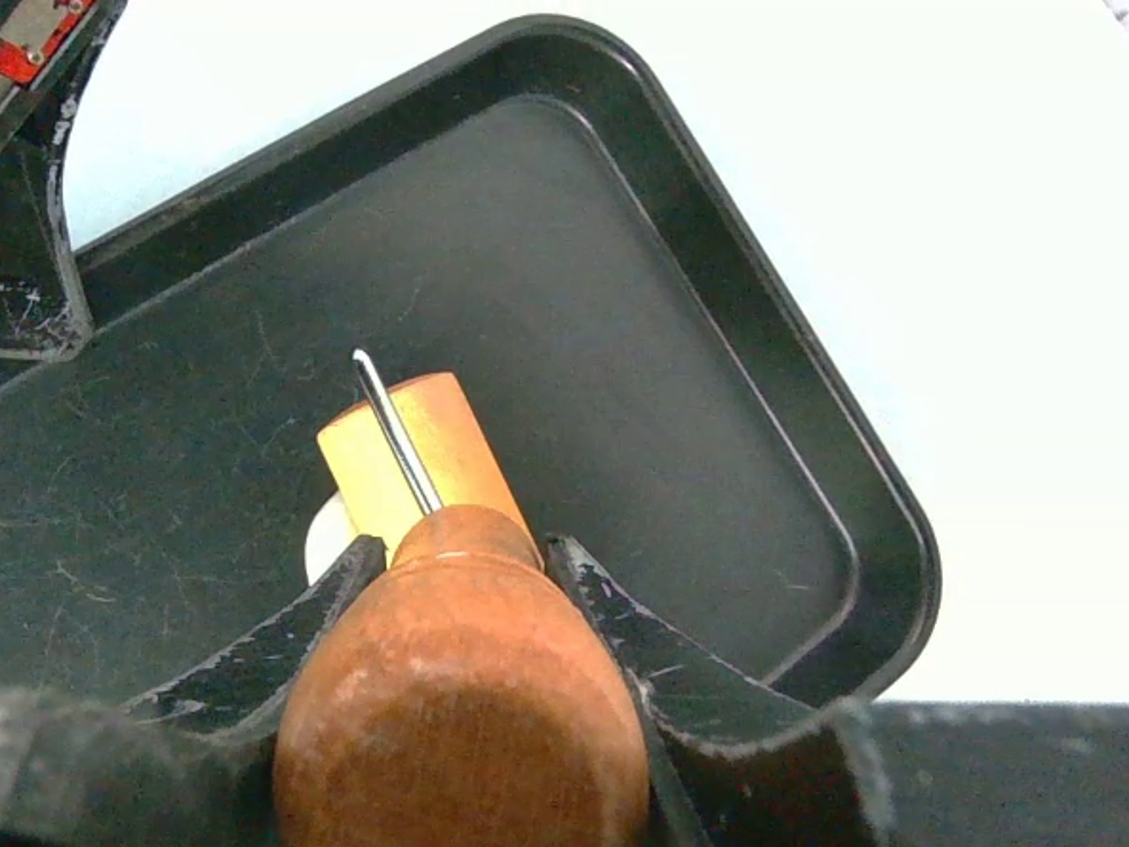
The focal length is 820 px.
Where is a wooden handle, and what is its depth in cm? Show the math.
Location: (459, 769)
Opposite edges: (287, 711), (633, 706)
Size in pixels = sqrt((633 - 287)^2 + (711 - 706)^2) = 346 px
True size: about 2.9 cm
Depth = focal length * true size / size in pixels = 820 * 2.9 / 346 = 6.9 cm
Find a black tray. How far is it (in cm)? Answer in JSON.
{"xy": [16, 524], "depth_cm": 22.9}
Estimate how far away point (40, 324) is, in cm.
21.0
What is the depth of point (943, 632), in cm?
29.4
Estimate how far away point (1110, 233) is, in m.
0.325
